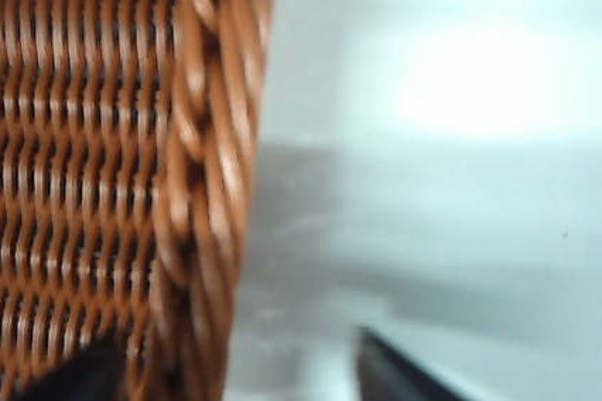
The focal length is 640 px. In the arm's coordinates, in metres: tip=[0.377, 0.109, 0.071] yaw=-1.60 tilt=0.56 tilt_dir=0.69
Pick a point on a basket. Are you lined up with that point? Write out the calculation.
Basket: pixel (20, 71)
Where the gripper would land: (245, 373)
Offset right in the picture ≈ -0.081 m
Offset up in the picture ≈ 0.074 m
Picture right, in the arm's axes = (cos(yaw), sin(yaw)) = (cos(-1.60), sin(-1.60)) = (-0.029, -1.000)
Picture up, in the arm's axes = (-sin(yaw), cos(yaw)) = (1.000, -0.029)
Move = offset right × picture right + offset up × picture up = -0.081 × (-0.029, -1.000) + 0.074 × (1.000, -0.029) = (0.076, 0.079) m
Target = tip + move = (0.377, 0.109) + (0.076, 0.079) = (0.453, 0.188) m
Distance to move = √(0.076² + 0.079²) = 0.110 m
Lined up (within 0.02 m)? 0.110 ≥ 0.02, so no
